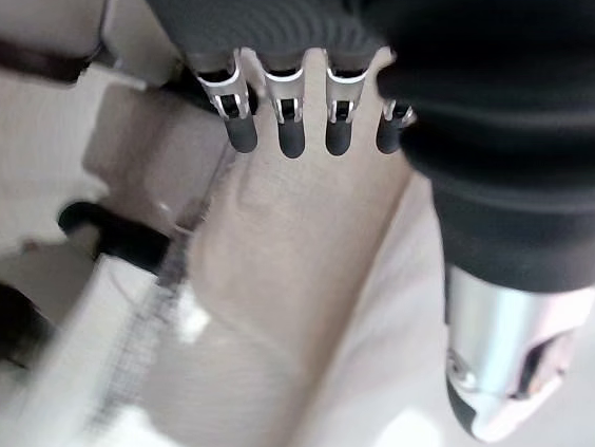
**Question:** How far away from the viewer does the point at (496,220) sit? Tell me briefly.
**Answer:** Depth: 4.3 inches.

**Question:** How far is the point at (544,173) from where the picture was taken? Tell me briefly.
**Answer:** The depth is 3.6 inches.

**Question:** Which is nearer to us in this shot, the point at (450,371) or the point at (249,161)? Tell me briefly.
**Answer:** Pretty sure it's the point at (450,371).

